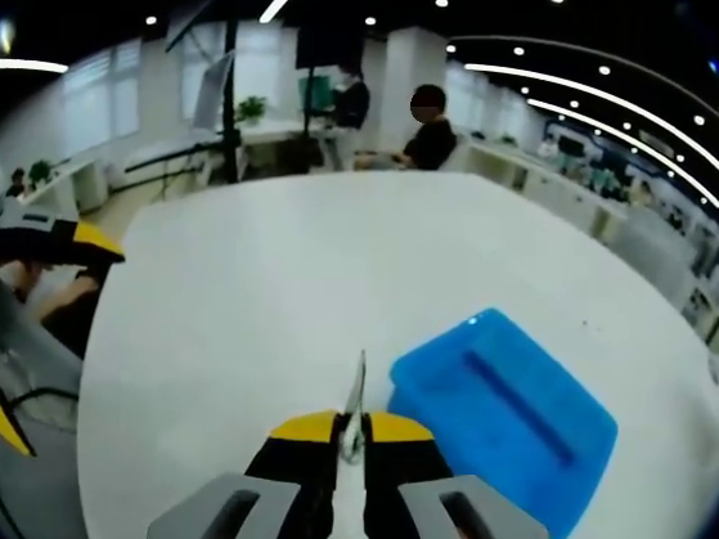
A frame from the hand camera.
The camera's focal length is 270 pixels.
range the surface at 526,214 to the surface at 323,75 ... 1.42 m.
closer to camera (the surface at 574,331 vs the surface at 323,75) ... The surface at 574,331.
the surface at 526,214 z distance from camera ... 0.68 m.
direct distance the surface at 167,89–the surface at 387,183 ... 4.15 m.
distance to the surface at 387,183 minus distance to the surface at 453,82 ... -3.22 m.
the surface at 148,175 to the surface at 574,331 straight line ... 4.77 m.
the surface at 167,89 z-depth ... 2.54 m.
